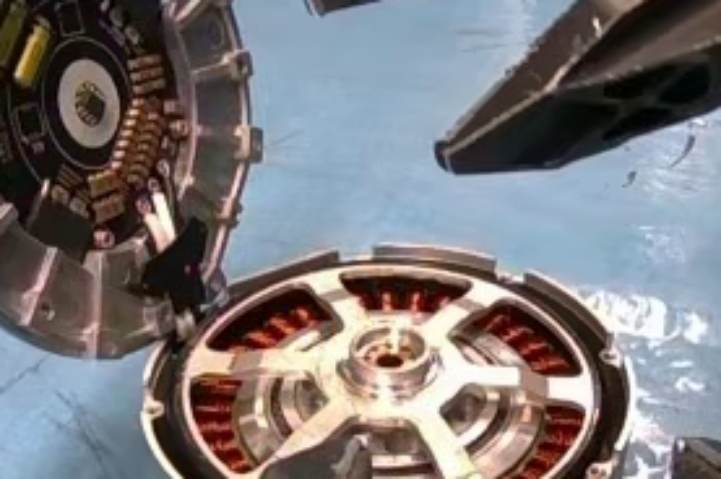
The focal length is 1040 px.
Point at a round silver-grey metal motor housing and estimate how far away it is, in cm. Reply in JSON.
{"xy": [482, 381], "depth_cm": 20.4}
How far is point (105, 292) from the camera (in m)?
0.190
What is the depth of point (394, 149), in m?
0.348
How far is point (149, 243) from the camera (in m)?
0.204
